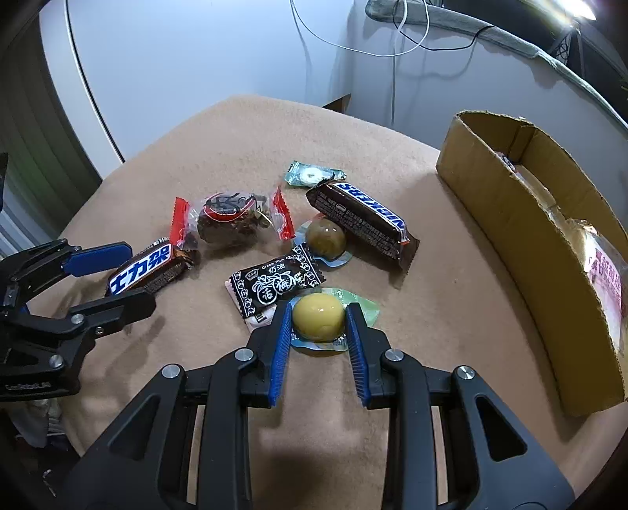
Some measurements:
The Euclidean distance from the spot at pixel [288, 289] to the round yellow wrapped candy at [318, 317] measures 1 in.
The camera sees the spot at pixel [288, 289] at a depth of 5 in.
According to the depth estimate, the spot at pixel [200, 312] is 5 in from the camera.
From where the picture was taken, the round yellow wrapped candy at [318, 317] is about 4 in away.
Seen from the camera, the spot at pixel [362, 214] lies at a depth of 5 in.
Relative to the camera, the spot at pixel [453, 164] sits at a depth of 7 in.
